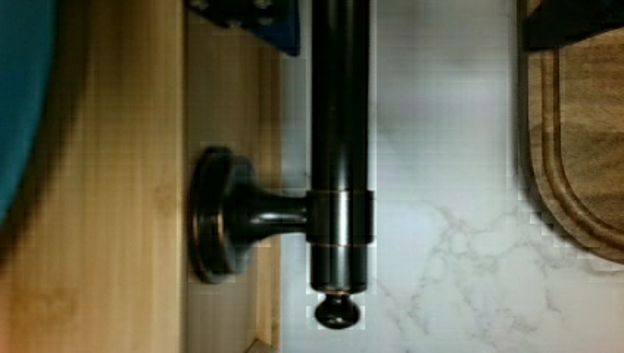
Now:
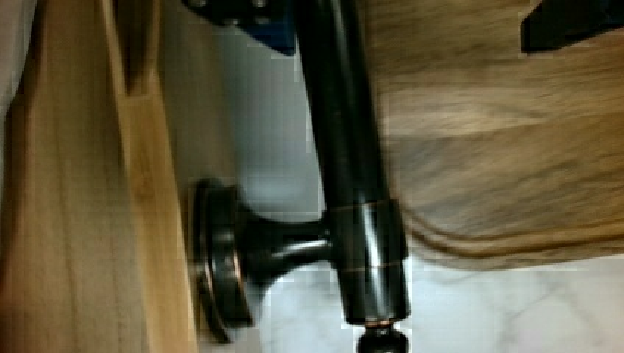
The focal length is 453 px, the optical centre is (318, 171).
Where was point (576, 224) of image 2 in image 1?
out of view
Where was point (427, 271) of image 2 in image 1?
[580, 259]
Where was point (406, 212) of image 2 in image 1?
[573, 200]
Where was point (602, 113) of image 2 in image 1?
out of view
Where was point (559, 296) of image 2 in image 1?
out of view
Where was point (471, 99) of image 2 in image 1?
out of view
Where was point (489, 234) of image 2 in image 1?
out of view
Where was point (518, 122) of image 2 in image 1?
out of view
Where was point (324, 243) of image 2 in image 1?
moved
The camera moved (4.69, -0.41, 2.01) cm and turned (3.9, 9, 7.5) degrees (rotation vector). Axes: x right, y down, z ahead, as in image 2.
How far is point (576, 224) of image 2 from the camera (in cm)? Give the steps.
Same point in image 1: out of view, so can't triangulate
Depth by eye ~ 21.4 cm
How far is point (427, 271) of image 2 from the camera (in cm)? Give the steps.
Same point in image 1: (580, 259)
Lens distortion: small
Without the rotation = (580, 259) rotated by (-3.9, -9, -7.5) degrees = (505, 255)
Shift in x = 505 - 427 = 78 px
Pixels from centre = 505 - 318 = 187 px
Depth = (focal length * move right - pixels from centre * move ahead) / shift = (453 * 4.69 - 187 * 2.01) / 78 = (2124.57 - 375.87) / 78 = 1748.7 / 78 = 22.4 cm
